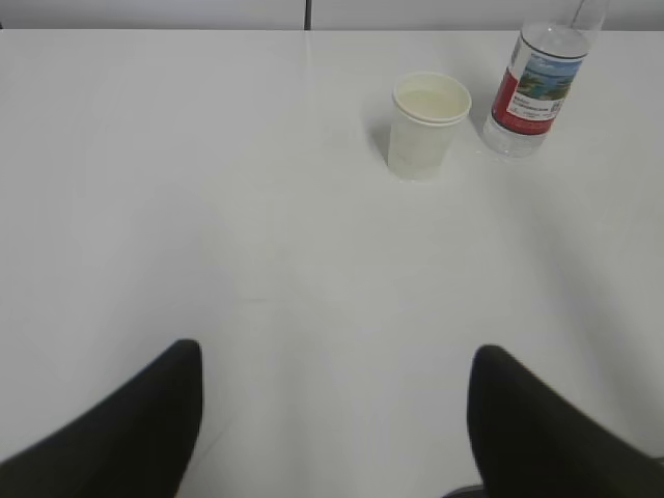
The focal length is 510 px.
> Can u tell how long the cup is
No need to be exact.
Roughly 101 mm.
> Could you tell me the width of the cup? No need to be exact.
Roughly 59 mm.
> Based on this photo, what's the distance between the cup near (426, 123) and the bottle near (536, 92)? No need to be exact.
Roughly 118 mm.
